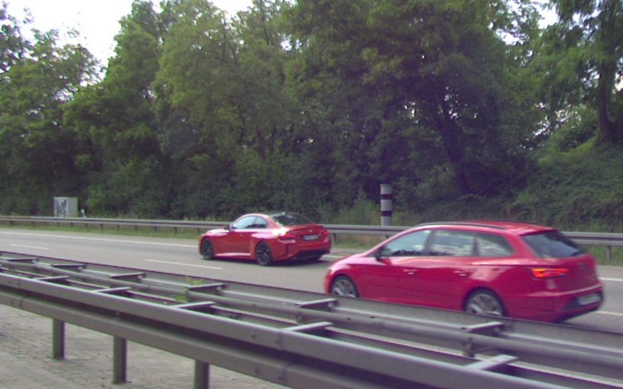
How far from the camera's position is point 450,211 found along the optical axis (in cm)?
2536

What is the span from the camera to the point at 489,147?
23249 millimetres

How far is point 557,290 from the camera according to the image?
735cm

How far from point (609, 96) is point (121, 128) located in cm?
2860

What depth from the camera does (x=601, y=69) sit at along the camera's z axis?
72.3 feet

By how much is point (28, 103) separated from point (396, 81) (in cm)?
3549

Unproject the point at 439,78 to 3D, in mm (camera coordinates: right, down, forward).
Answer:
(4737, -4170, 24181)

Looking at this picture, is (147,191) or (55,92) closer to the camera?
(147,191)

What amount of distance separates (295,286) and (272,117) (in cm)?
1672

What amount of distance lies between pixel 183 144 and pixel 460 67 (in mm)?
19805

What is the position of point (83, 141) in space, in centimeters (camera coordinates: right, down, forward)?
(-1313, -305, 4168)

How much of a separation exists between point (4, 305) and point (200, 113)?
83.2 feet

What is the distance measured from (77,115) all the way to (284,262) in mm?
26136

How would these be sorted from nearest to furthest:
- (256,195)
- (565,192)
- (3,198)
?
(565,192) → (256,195) → (3,198)

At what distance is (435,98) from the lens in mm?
23785

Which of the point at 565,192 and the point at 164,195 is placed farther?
the point at 164,195

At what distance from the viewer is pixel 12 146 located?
48.0m

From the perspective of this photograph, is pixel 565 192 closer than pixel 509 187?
Yes

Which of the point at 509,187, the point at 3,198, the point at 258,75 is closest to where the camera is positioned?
the point at 509,187

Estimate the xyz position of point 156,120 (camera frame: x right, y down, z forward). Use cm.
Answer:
(-880, -418, 4065)

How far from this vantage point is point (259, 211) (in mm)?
32722

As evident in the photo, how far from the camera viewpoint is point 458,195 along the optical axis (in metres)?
27.3

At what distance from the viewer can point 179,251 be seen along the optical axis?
26011 mm
